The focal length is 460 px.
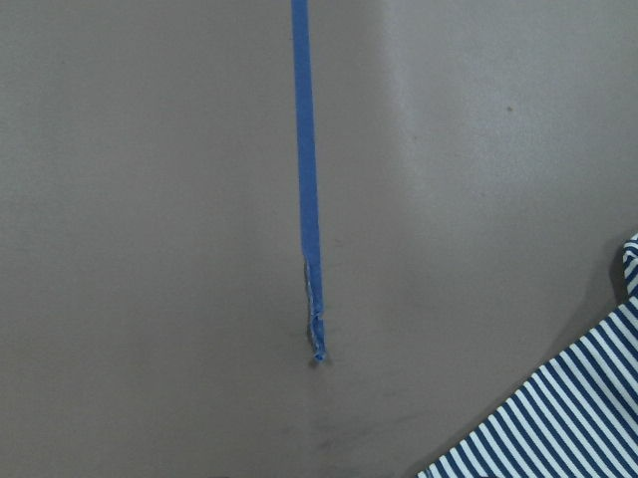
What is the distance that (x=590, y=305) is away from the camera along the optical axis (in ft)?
0.811

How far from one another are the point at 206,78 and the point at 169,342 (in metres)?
0.155

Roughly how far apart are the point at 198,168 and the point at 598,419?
0.248 m

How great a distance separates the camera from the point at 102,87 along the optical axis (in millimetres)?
274

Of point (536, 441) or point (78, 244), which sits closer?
point (536, 441)

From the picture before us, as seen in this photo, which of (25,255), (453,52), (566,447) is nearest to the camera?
(566,447)

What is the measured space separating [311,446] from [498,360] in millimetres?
105

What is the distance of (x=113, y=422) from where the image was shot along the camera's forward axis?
0.227 metres

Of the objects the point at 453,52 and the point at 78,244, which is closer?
the point at 78,244

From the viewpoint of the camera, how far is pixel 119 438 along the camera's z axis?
0.225 metres

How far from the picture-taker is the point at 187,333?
0.785 ft

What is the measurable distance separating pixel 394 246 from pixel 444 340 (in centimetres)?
5.5

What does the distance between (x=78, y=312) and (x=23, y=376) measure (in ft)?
0.132

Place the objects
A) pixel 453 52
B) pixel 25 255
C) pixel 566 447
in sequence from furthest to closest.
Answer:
pixel 453 52 → pixel 25 255 → pixel 566 447

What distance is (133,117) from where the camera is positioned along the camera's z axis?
0.884 ft

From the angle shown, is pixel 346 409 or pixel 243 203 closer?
pixel 346 409

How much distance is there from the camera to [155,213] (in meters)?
0.255

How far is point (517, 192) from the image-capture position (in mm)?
262

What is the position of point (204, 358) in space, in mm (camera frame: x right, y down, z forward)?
(-58, 60, 236)

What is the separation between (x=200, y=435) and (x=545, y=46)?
0.983ft

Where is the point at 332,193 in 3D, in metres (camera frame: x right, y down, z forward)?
(0.007, -0.027, 0.260)

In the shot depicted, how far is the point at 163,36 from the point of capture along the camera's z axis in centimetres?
28.3

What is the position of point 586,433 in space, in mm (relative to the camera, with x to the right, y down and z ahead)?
(133, 96, 230)
